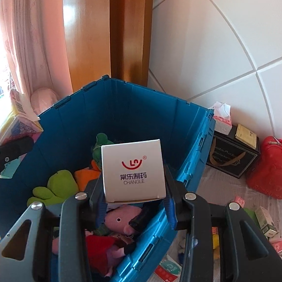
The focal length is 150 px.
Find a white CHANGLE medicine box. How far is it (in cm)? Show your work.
Location: (133, 172)
Edge pixels: (129, 142), (136, 202)
Size in pixels = √((136 - 129)² + (202 - 142)²) = 60 px
True size ≈ 3.5 cm
Depth = focal length × true size / size in pixels = 150 × 3.5 / 60 = 8.8 cm
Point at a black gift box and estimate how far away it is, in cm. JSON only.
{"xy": [230, 157], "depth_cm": 51.6}
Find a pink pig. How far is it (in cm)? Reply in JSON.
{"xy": [122, 218], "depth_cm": 34.7}
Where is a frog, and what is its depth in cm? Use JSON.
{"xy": [97, 153], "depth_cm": 45.2}
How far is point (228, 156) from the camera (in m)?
0.521
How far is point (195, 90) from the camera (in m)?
0.595
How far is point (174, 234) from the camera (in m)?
0.176
